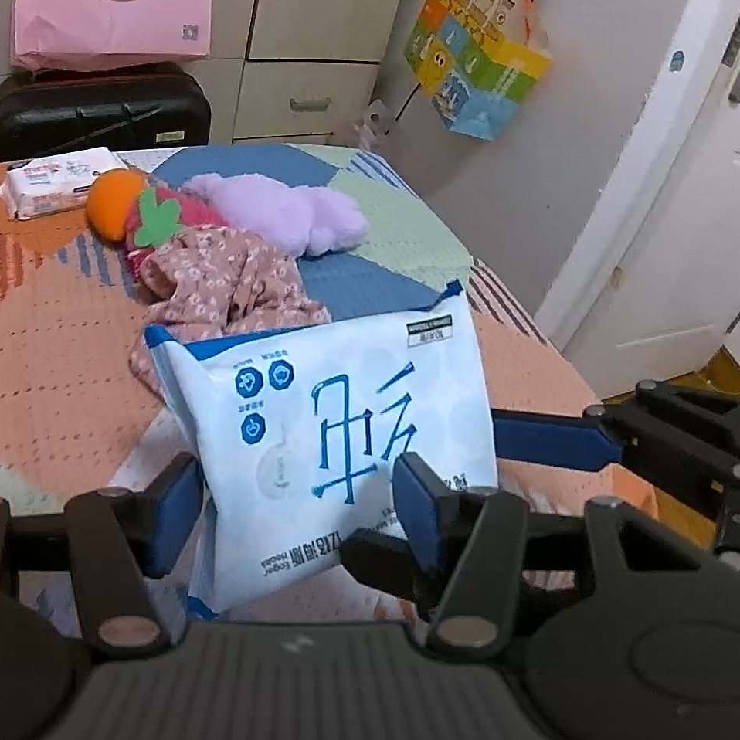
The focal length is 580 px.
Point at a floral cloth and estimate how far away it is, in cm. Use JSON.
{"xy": [226, 279], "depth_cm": 29.5}
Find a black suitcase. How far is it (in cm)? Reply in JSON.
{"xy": [99, 109], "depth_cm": 80.1}
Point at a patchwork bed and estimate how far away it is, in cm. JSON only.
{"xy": [41, 379], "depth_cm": 26.7}
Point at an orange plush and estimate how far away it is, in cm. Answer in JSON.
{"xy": [118, 201], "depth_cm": 33.7}
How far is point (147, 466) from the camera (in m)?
0.25
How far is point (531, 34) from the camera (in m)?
0.82
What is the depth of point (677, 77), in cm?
66.2
